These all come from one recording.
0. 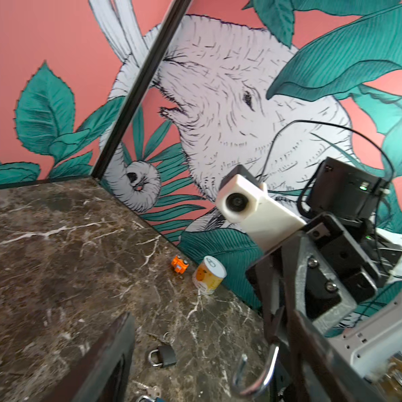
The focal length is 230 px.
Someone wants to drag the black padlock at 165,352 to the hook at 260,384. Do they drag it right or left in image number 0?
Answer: right
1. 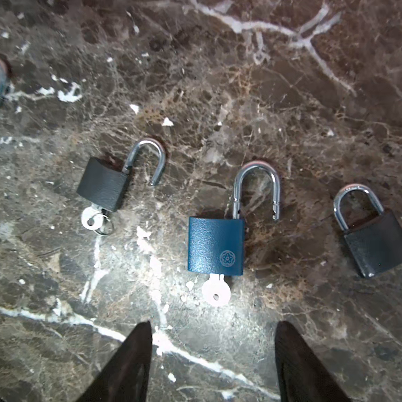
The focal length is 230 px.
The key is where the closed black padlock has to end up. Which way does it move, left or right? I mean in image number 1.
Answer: left
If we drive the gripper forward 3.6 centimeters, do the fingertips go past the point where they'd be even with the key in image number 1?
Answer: no
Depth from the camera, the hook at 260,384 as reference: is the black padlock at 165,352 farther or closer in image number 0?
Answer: farther
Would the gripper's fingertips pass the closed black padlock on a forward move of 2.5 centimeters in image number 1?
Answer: no
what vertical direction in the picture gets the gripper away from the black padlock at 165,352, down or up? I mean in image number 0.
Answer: up
